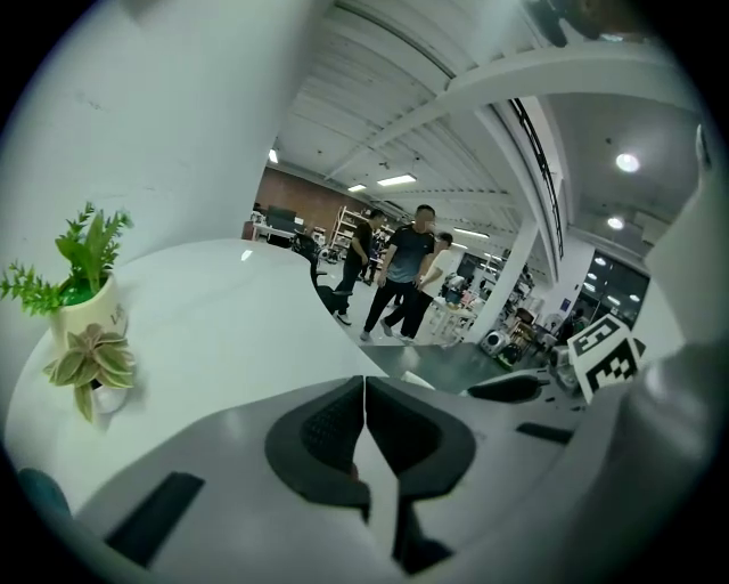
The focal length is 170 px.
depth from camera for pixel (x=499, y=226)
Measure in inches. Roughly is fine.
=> 134 in
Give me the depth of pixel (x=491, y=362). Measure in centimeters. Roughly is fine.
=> 230 cm
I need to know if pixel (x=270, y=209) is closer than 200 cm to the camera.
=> no
